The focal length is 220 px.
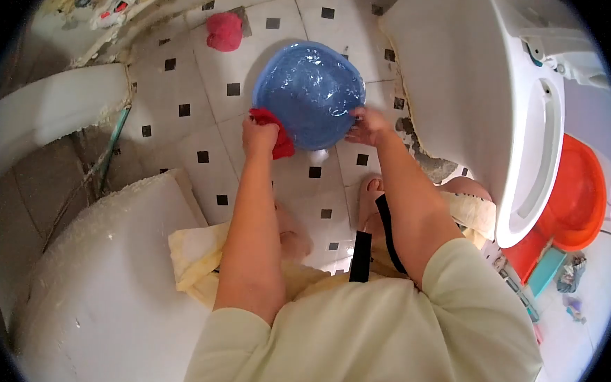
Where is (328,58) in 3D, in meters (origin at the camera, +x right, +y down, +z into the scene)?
(0.054, -0.305, 0.423)

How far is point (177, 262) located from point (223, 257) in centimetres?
8.1

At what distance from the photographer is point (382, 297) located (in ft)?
0.690

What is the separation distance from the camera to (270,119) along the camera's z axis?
39.9 cm

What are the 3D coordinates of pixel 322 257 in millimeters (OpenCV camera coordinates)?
(62, 247, 769)

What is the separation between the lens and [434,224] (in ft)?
0.844

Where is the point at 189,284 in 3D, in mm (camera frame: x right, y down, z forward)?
(-176, 140, 268)

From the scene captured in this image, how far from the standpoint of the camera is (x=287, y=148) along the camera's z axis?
448 mm

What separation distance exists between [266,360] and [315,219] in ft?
1.826

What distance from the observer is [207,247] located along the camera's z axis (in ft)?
0.924

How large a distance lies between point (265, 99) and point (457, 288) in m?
0.494

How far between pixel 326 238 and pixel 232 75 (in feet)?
1.982

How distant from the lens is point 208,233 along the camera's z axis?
0.977 ft

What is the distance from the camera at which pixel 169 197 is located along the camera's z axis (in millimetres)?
407

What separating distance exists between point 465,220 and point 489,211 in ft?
0.164

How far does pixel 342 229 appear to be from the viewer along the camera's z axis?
0.739 metres

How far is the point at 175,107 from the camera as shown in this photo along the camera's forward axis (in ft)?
1.625
